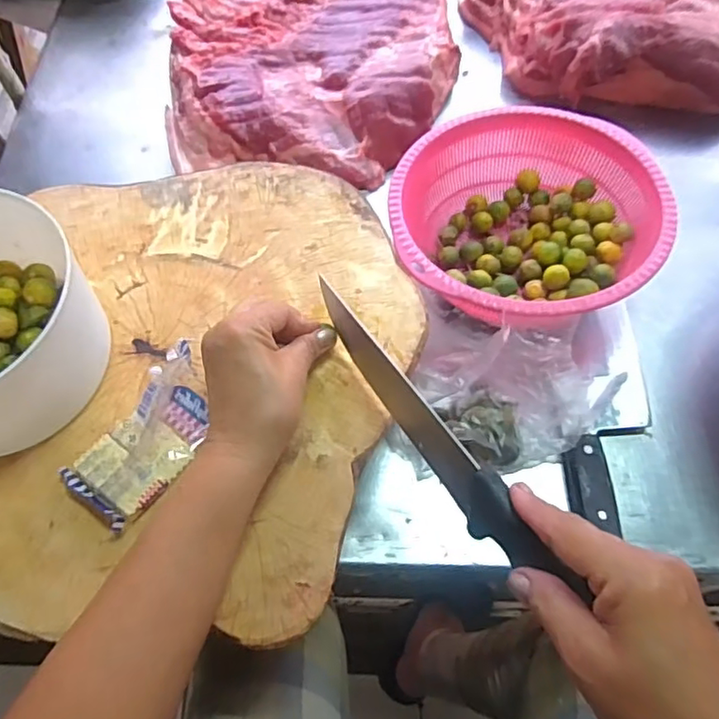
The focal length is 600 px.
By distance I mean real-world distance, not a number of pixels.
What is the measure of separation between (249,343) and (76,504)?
6.34 inches

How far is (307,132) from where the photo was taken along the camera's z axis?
2.077 ft

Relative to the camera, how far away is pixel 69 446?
1.358ft

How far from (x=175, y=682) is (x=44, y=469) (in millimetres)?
181

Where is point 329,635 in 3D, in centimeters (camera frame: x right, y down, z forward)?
(-2.6, 23.3, 50.4)

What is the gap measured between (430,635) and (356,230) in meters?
0.60

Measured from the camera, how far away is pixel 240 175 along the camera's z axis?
537 mm

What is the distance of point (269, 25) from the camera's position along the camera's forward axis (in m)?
0.69

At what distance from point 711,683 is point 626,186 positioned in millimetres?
443

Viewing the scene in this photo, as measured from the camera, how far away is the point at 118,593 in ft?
1.04

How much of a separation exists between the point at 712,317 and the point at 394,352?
0.33 m

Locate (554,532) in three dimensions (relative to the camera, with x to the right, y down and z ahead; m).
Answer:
(0.095, 0.085, 0.297)

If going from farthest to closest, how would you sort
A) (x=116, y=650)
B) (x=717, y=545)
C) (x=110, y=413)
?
1. (x=717, y=545)
2. (x=110, y=413)
3. (x=116, y=650)

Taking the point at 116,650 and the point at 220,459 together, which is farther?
the point at 220,459

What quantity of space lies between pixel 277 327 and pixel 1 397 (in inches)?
7.12

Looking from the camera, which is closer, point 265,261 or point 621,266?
point 265,261

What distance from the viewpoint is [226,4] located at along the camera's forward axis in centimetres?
70.9

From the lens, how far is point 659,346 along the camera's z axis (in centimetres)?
56.7

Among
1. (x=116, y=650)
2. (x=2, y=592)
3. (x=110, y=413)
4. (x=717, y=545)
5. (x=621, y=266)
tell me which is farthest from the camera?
(x=621, y=266)

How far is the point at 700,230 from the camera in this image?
61.3cm

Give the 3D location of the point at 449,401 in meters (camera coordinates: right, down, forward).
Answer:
(0.079, 0.037, 0.529)

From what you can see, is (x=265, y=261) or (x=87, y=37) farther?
(x=87, y=37)

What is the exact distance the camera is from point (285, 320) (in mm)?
408
